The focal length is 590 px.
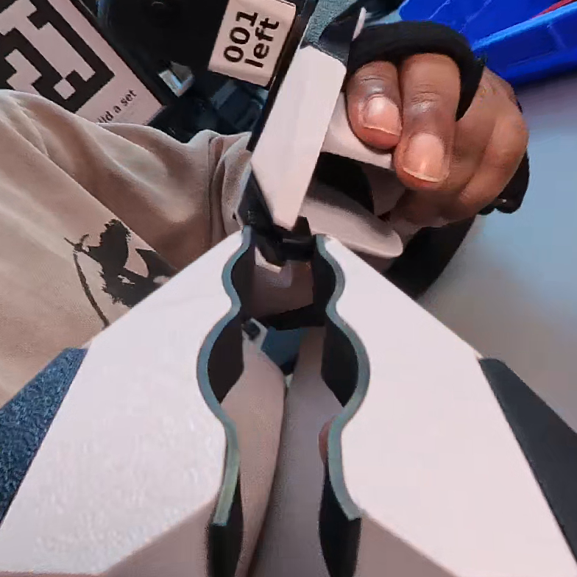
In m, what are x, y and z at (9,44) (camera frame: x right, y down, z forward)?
(-0.330, -0.289, 0.702)

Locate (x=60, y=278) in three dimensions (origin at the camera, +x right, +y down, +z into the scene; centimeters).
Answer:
(-13.2, -0.6, 34.3)

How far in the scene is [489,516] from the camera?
0.070 meters

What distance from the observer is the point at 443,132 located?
0.564ft

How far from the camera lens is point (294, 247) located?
14.9cm

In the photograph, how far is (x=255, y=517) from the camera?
28.9 cm

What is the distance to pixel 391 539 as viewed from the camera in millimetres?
67

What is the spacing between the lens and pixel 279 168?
0.152 meters

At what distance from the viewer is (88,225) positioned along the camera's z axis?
0.394m

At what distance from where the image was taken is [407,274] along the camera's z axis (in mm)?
355

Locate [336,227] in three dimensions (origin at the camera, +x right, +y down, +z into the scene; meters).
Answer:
(0.016, -0.020, 0.194)

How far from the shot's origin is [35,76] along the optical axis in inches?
28.34
